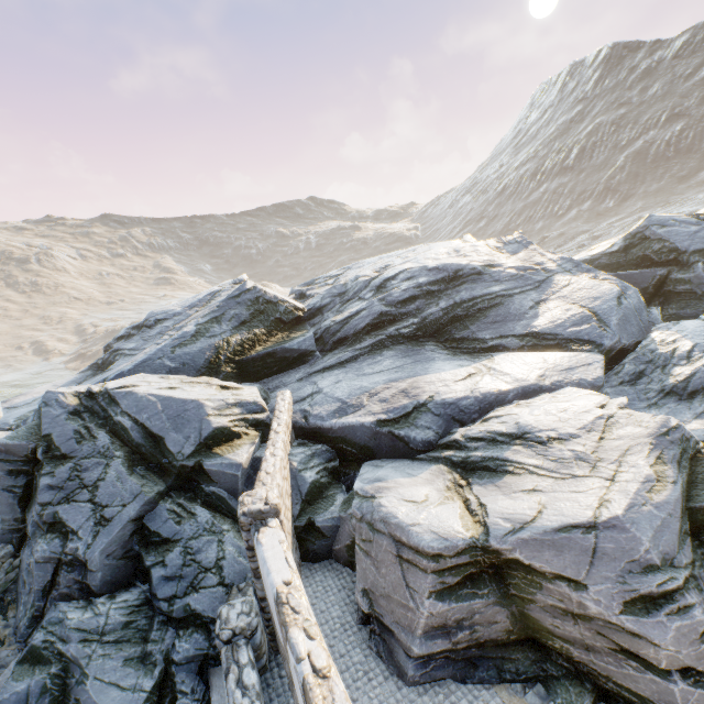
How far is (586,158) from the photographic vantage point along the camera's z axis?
75.2 metres

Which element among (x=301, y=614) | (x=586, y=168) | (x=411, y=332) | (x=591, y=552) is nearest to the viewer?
(x=301, y=614)

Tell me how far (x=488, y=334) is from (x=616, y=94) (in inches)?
4046

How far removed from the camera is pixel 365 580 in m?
7.16

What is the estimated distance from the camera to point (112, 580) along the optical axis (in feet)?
24.0

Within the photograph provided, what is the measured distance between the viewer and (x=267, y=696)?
20.3 feet

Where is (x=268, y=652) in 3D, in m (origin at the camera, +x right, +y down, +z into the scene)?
(-1.62, 5.88, 6.88)

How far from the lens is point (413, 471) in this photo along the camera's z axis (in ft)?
28.5

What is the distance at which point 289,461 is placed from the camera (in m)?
9.50

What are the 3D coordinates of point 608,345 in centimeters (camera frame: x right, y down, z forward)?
(843, -20, 1155)

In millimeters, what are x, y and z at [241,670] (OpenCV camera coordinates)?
(-1798, 5181, 5727)

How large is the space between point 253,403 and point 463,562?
680 cm

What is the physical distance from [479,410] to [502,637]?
4.98 meters

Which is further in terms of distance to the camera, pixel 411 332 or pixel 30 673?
pixel 411 332

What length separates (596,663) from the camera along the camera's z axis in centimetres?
534

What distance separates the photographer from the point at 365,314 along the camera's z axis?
1523 centimetres

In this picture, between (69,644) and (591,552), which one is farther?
(69,644)

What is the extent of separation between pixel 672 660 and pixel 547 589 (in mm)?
1488

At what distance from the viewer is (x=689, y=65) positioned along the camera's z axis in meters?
69.5

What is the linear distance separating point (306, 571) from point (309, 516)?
1.28 meters

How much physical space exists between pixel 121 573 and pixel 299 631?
545 centimetres

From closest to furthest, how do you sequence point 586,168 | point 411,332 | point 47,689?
point 47,689 < point 411,332 < point 586,168

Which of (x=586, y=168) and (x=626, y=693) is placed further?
(x=586, y=168)
